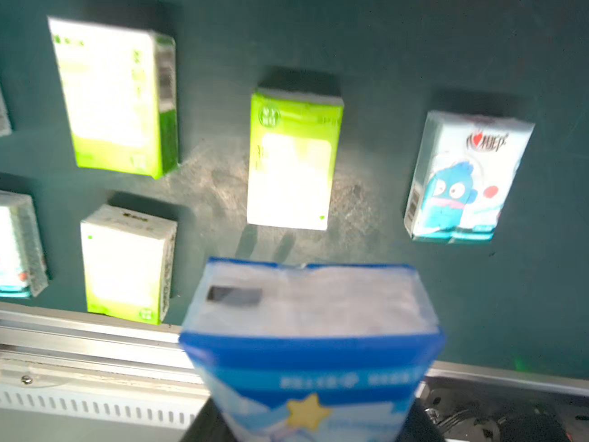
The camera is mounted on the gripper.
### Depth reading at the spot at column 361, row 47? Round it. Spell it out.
Eighteen centimetres

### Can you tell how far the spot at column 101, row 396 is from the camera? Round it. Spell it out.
Thirty centimetres

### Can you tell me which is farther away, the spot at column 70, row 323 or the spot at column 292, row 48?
The spot at column 70, row 323

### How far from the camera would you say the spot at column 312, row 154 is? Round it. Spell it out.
Eighteen centimetres

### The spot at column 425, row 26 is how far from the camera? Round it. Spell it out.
Seventeen centimetres

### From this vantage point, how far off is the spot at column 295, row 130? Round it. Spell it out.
Seventeen centimetres

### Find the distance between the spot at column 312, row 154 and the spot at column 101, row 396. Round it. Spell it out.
Thirty-one centimetres

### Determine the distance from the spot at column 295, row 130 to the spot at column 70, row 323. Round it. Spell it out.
Twenty-five centimetres

